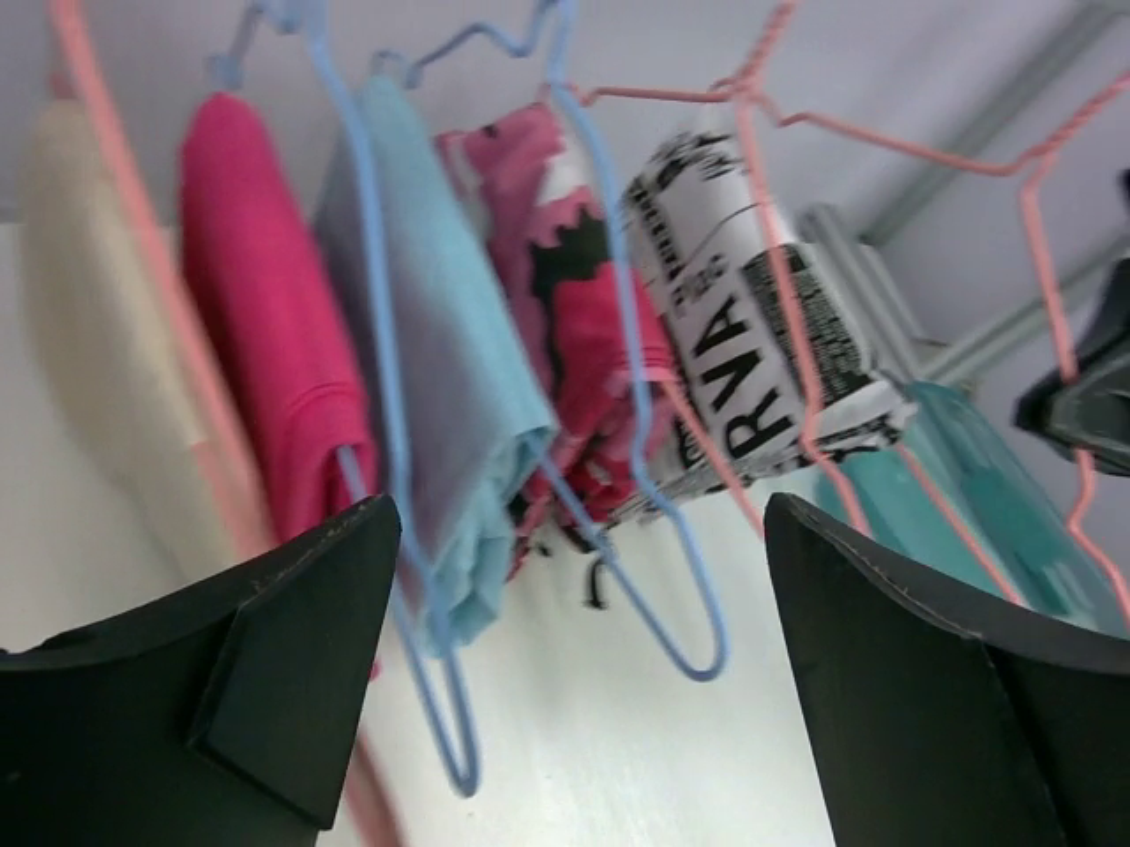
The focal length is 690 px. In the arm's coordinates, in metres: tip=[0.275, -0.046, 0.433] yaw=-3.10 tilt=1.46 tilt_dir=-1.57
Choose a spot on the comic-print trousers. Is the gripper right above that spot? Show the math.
Comic-print trousers: pixel (760, 336)
Where the gripper would land: (385, 763)
Offset right in the image ≈ 0.154 m
Offset up in the image ≈ 0.197 m
Image right, in the arm's axes = (cos(yaw), sin(yaw)) = (cos(-3.10), sin(-3.10)) = (-0.999, -0.042)
Image up, in the arm's axes = (-sin(yaw), cos(yaw)) = (0.042, -0.999)
Move = offset right × image right + offset up × image up = 0.154 × (-0.999, -0.042) + 0.197 × (0.042, -0.999) = (-0.146, -0.203) m
Goal = tip + move = (0.275, -0.046) + (-0.146, -0.203) = (0.129, -0.249) m
Length of the move = √((-0.146)² + (-0.203)²) = 0.250 m
Lined up (within 0.02 m)? 0.250 ≥ 0.02, so no
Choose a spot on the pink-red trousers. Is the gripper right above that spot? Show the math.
Pink-red trousers: pixel (565, 300)
Where the gripper would land: (385, 763)
Offset right in the image ≈ 0.042 m
Offset up in the image ≈ 0.204 m
Image right, in the arm's axes = (cos(yaw), sin(yaw)) = (cos(-3.10), sin(-3.10)) = (-0.999, -0.042)
Image up, in the arm's axes = (-sin(yaw), cos(yaw)) = (0.042, -0.999)
Move = offset right × image right + offset up × image up = 0.042 × (-0.999, -0.042) + 0.204 × (0.042, -0.999) = (-0.033, -0.206) m
Goal = tip + move = (0.275, -0.046) + (-0.033, -0.206) = (0.242, -0.252) m
Length of the move = √((-0.033)² + (-0.206)²) = 0.209 m
Lined up (within 0.02 m)? 0.209 ≥ 0.02, so no
